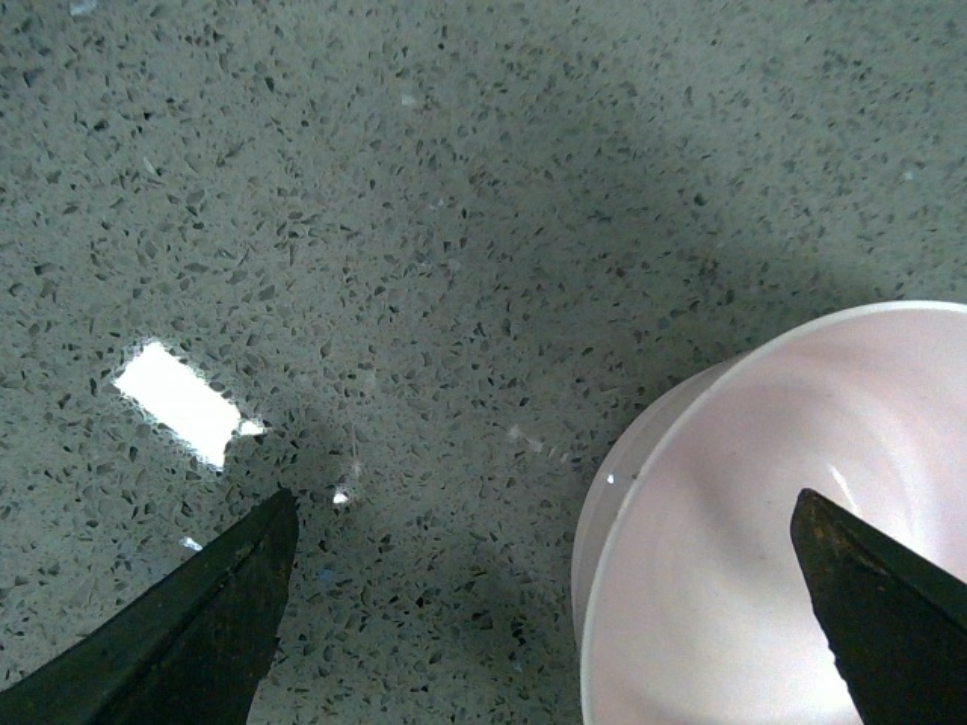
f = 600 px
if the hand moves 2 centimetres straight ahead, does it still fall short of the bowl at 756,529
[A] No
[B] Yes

[B] Yes

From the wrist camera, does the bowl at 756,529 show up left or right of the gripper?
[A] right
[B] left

[A] right

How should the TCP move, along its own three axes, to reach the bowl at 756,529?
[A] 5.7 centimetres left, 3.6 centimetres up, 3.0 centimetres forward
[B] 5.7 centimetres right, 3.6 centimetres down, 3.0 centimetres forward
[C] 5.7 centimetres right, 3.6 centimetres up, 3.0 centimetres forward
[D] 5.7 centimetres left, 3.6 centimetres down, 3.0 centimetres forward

[B] 5.7 centimetres right, 3.6 centimetres down, 3.0 centimetres forward

